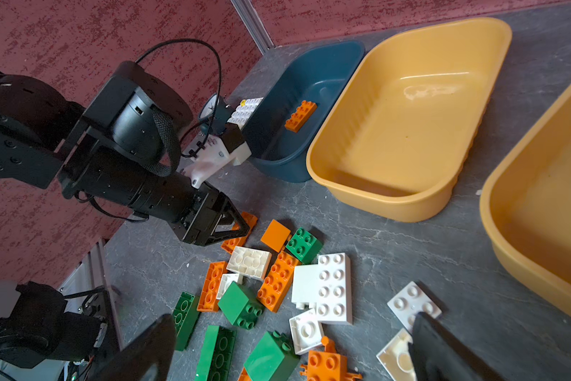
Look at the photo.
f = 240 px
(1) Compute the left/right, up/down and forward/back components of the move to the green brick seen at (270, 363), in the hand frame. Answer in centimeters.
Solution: Left by 1.9 cm, down by 15.0 cm, forward by 7.5 cm.
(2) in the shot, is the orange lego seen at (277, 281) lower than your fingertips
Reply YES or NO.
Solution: NO.
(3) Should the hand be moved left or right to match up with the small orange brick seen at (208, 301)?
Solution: Left.
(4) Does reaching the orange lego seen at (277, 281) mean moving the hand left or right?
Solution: Left.
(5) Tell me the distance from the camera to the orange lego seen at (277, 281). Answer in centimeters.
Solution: ~29.6 cm.
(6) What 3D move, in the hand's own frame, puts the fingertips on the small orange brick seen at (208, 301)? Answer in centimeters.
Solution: Left by 11.5 cm, down by 19.1 cm, forward by 17.7 cm.
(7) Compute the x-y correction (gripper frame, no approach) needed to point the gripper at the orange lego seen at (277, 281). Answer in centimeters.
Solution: Left by 1.6 cm, down by 13.5 cm.
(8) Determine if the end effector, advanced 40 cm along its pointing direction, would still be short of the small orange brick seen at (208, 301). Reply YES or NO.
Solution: NO.
